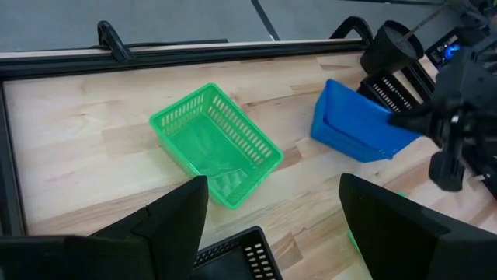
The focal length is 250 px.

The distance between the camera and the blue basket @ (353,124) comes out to 423 mm.
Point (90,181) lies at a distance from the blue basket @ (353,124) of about 394 mm.
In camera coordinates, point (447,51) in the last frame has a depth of 2241 mm.
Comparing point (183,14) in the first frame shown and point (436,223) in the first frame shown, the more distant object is point (183,14) in the first frame shown.
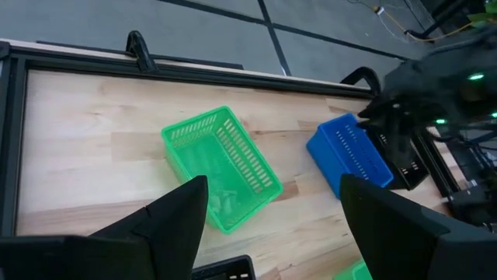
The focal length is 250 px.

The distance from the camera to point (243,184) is 395 mm.
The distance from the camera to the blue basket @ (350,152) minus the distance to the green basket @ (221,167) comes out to 135 mm.
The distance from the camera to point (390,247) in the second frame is 74 mm.
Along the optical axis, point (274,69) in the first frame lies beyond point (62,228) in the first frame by 240 mm.
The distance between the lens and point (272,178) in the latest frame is 360 mm.
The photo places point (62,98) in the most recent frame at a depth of 323 mm.
